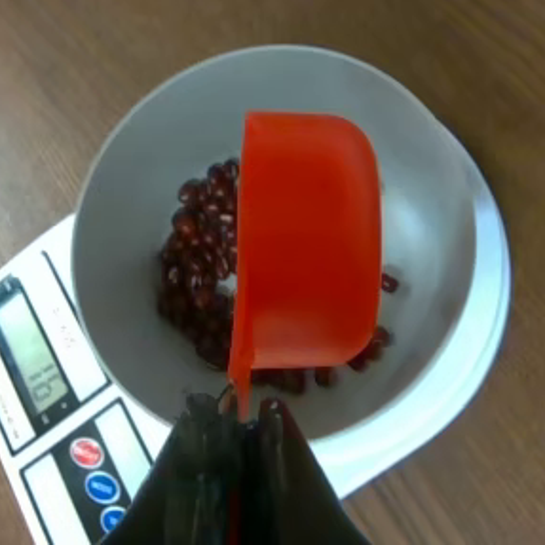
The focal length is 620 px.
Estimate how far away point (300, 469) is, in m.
0.069
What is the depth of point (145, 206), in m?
0.215
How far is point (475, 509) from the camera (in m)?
0.222
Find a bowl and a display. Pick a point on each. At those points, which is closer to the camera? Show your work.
Bowl: pixel (179, 133), depth ≈ 21.4 cm
Display: pixel (35, 363), depth ≈ 25.9 cm
Comparison: 21.4 < 25.9
Closer to the camera: bowl
